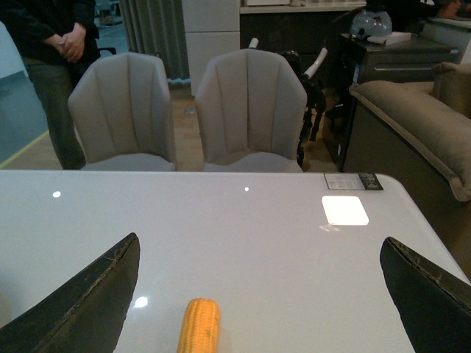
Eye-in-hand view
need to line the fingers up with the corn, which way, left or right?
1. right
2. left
2
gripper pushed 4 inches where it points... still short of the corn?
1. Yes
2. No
1
